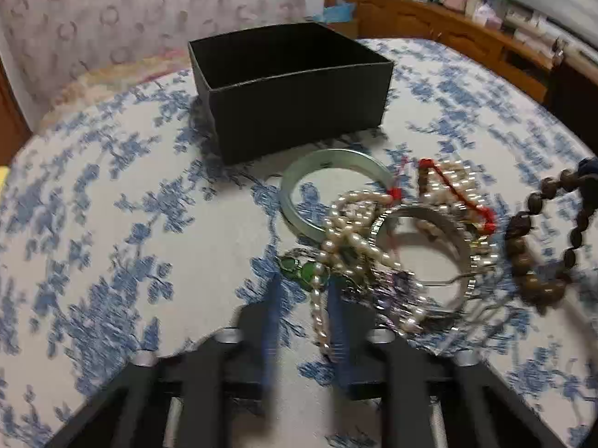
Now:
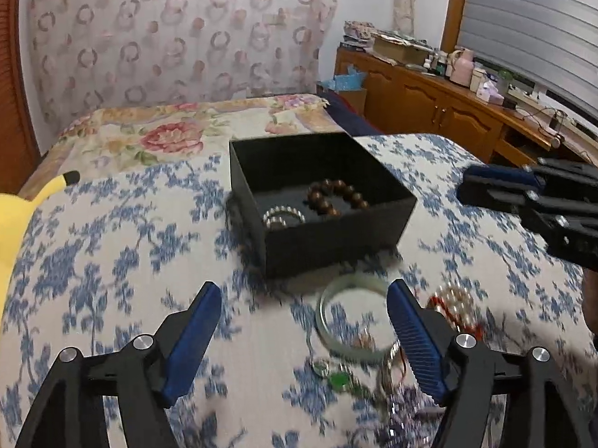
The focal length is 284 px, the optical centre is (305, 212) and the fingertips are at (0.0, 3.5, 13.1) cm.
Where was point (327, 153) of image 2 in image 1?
[296, 43]
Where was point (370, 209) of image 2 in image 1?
[337, 69]
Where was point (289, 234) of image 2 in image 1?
[237, 97]
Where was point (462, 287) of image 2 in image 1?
[463, 169]
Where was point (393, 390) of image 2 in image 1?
[379, 279]
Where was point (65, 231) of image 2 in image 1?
[36, 169]
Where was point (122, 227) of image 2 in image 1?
[87, 148]
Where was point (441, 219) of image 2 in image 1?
[433, 106]
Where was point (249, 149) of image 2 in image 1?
[207, 45]
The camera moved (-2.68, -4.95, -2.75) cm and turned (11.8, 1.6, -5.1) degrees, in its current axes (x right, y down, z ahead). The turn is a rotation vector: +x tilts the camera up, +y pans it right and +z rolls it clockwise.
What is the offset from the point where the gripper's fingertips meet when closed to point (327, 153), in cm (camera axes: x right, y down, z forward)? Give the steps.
Match in image 1: (296, 43)
Lens distortion: too large to triangulate
Depth ≈ 30.7 cm
Right of the camera = (x - centre x) · depth / focal length = (327 - 305) · 30.7 / 284 = 2.4 cm
Down from the camera = (y - centre y) · depth / focal length = (153 - 212) · 30.7 / 284 = -6.4 cm
Offset = (right, down, depth) - fingertips = (2.4, -6.4, 30.7) - (0.0, 3.5, 13.1) = (2.4, -9.9, 17.6) cm
Between the fingers? no
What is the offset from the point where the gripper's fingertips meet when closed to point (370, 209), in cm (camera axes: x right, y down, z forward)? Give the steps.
Match in image 1: (337, 69)
Lens distortion: too large to triangulate
Depth ≈ 20.1 cm
Right of the camera = (x - centre x) · depth / focal length = (370 - 305) · 20.1 / 284 = 4.6 cm
Down from the camera = (y - centre y) · depth / focal length = (209 - 212) · 20.1 / 284 = -0.2 cm
Offset = (right, down, depth) - fingertips = (4.6, -0.2, 20.1) - (0.0, 3.5, 13.1) = (4.6, -3.7, 7.0) cm
Between the fingers? no
